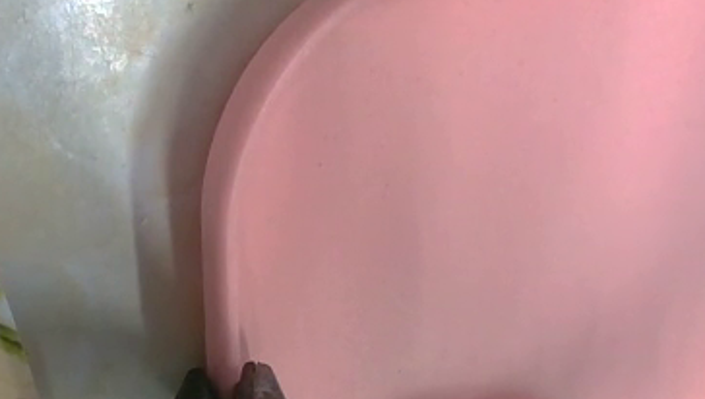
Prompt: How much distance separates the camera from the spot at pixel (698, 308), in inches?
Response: 11.0 inches from the camera.

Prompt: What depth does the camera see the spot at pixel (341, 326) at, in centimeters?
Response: 16.4 centimeters or so.

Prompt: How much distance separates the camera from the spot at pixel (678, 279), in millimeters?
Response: Around 261 millimeters.

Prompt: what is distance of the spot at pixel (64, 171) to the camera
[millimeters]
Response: Its depth is about 115 millimeters.

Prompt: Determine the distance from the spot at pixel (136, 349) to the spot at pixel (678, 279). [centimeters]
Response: I'd say 18.2 centimeters.

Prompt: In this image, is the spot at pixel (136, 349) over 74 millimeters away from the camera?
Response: Yes

